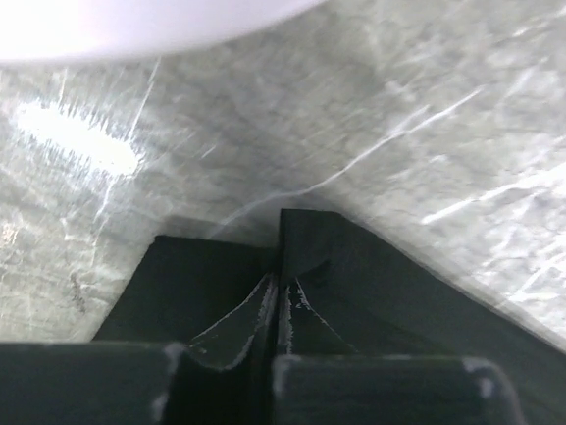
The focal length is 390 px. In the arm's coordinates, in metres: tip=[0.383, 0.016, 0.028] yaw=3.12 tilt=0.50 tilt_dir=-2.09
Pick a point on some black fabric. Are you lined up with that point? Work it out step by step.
Black fabric: at (353, 296)
Where the gripper would land: (275, 267)
Error right in the image ≈ 0.035 m
Error up in the image ≈ -0.020 m
Image right, in the arm's axes = (cos(yaw), sin(yaw)) = (cos(3.12), sin(3.12)) = (-1.000, 0.022)
Image up, in the arm's axes = (-sin(yaw), cos(yaw)) = (-0.022, -1.000)
Move = error right * image right + error up * image up = 0.035 * (-1.000, 0.022) + (-0.020) * (-0.022, -1.000) = (-0.035, 0.021) m
New position = tip + move = (0.383, 0.016) + (-0.035, 0.021) = (0.348, 0.037) m
Distance to move = sqrt((-0.035)^2 + 0.021^2) = 0.041 m
Lined up (within 0.02 m)? 0.041 >= 0.02, so no
